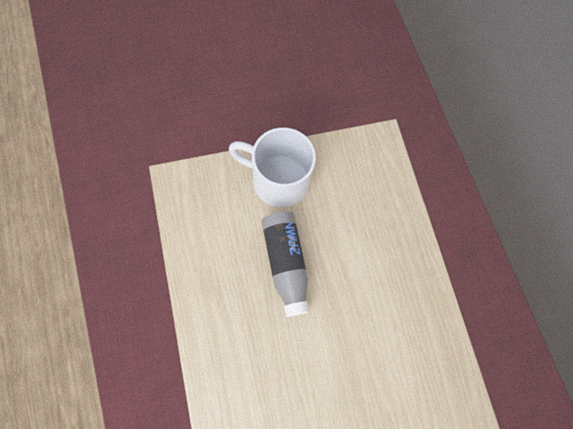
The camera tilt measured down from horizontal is 73 degrees.
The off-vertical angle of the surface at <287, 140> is 0 degrees.
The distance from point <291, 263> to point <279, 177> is 5.4 inches.
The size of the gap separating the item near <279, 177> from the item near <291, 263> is 0.7 inches.
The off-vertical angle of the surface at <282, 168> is 90 degrees.
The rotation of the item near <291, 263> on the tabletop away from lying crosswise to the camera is 78 degrees.
